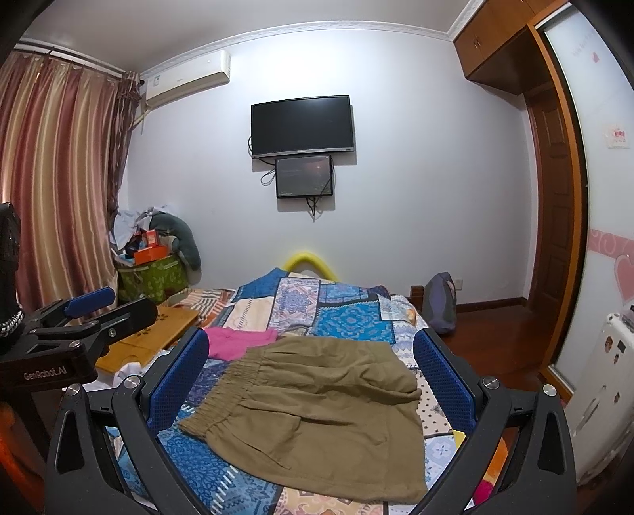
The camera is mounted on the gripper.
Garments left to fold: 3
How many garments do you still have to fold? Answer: 3 garments
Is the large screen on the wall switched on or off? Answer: The large screen appears to be off.
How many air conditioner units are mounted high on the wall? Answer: There is one air conditioner unit on the wall.
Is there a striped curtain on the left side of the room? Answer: Yes, there is.
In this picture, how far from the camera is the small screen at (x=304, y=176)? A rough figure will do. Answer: 1590 mm.
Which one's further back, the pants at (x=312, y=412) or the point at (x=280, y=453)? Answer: The pants at (x=312, y=412).
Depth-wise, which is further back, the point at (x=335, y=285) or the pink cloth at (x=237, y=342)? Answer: The point at (x=335, y=285).
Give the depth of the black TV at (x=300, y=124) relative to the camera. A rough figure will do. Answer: 1507 mm.
